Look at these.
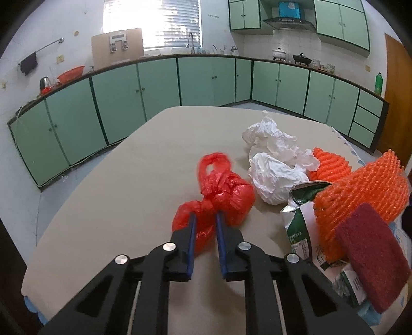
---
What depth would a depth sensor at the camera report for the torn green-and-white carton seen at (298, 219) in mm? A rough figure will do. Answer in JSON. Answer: {"estimate_mm": 113}
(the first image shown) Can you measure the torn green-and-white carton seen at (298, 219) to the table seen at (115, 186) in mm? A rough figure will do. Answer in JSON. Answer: {"estimate_mm": 224}
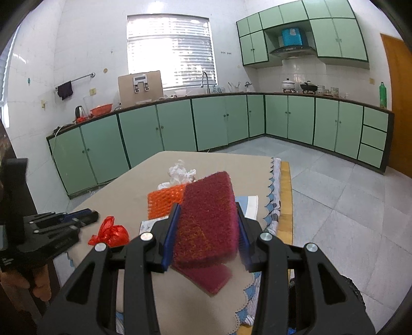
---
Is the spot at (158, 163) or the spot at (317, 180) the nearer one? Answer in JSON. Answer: {"estimate": "spot at (158, 163)"}
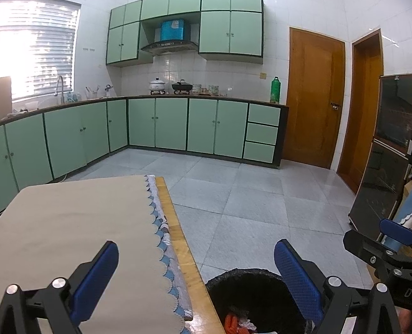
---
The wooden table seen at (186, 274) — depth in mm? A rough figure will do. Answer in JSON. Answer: {"estimate_mm": 299}
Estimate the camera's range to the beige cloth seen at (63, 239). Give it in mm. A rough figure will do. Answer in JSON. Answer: {"estimate_mm": 313}
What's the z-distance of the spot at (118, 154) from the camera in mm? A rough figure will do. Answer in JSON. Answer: {"estimate_mm": 2443}
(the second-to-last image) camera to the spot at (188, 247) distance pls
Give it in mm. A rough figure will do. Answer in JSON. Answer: {"estimate_mm": 84}
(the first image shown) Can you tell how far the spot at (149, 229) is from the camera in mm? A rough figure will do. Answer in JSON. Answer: {"estimate_mm": 147}
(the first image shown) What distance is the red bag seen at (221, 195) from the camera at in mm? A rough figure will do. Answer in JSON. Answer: {"estimate_mm": 116}
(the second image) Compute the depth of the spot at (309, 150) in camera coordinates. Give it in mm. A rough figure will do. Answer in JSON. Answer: {"estimate_mm": 1868}
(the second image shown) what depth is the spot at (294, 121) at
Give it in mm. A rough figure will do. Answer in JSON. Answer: {"estimate_mm": 2021}
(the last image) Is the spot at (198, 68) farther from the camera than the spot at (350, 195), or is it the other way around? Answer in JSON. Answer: {"estimate": "spot at (198, 68)"}
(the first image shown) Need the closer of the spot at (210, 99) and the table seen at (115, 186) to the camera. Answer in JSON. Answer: {"estimate": "table seen at (115, 186)"}
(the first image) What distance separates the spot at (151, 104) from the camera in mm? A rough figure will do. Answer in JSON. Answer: {"estimate_mm": 1369}
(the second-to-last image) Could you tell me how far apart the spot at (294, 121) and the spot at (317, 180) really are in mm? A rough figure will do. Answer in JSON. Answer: {"estimate_mm": 1199}
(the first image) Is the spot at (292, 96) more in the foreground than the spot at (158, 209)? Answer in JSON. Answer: {"estimate": false}
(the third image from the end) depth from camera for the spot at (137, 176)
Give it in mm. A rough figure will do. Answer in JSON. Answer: {"estimate_mm": 211}
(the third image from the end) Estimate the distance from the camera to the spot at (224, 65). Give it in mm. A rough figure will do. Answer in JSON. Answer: {"estimate_mm": 1651}
